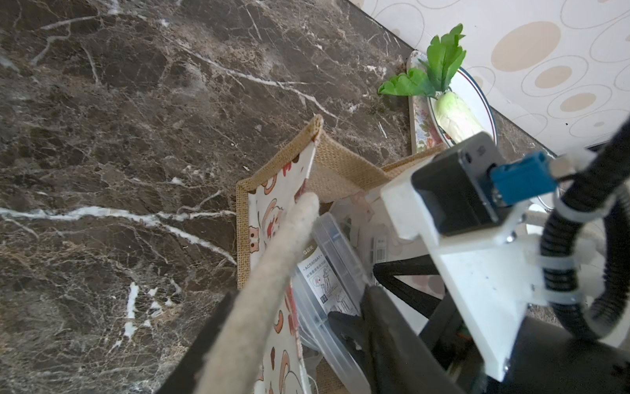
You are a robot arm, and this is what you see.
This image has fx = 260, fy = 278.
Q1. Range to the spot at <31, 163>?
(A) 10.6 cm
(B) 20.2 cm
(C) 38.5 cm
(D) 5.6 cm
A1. B

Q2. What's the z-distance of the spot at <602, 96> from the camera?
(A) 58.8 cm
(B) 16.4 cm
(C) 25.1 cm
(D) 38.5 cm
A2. A

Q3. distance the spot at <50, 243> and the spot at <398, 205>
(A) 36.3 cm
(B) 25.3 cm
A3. B

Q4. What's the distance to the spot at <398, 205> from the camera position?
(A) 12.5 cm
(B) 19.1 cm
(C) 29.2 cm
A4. A

